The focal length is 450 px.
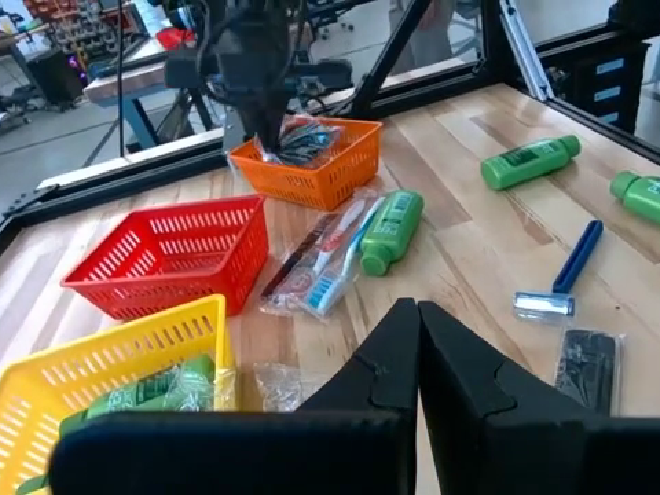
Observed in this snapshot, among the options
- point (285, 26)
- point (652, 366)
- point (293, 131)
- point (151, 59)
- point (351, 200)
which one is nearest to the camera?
point (652, 366)

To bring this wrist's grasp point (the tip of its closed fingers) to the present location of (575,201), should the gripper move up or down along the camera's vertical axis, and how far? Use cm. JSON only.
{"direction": "up", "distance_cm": 6.2}

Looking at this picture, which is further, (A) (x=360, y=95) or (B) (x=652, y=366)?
(A) (x=360, y=95)

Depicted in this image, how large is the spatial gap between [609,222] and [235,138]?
20.09 inches

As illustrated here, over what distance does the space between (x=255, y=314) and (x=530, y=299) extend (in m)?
0.22

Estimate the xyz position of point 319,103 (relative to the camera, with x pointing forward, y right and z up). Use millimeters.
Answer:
(701, -15, 224)

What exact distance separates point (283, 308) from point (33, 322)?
0.887 feet

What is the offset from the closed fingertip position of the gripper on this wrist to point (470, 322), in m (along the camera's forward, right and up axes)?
(0.199, 0.079, -0.033)

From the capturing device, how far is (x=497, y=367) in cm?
6.7

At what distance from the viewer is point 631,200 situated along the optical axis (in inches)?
12.98

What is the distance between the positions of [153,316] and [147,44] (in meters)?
1.98

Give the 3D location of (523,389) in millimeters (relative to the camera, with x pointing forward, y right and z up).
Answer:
(60, 27, -20)

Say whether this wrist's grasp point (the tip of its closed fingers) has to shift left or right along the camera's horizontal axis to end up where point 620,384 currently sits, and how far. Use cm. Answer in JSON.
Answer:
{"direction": "right", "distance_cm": 14.6}

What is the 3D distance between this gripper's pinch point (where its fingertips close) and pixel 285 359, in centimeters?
23.8

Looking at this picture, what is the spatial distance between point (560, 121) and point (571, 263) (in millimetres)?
270

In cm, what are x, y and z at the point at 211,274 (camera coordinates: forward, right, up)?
(35.0, -8.9, -2.0)

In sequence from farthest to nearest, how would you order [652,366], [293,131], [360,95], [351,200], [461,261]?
1. [360,95]
2. [293,131]
3. [351,200]
4. [461,261]
5. [652,366]

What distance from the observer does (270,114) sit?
18.56 inches

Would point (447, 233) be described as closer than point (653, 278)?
No

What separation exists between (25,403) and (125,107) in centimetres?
156.5

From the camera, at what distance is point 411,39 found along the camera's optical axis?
637mm

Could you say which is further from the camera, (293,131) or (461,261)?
(293,131)

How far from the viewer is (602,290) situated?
294 millimetres

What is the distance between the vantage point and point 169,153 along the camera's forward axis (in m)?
0.72

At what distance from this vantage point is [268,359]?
1.101 feet

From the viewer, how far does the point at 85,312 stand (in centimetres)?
45.5

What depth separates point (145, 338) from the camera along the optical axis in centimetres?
32.1
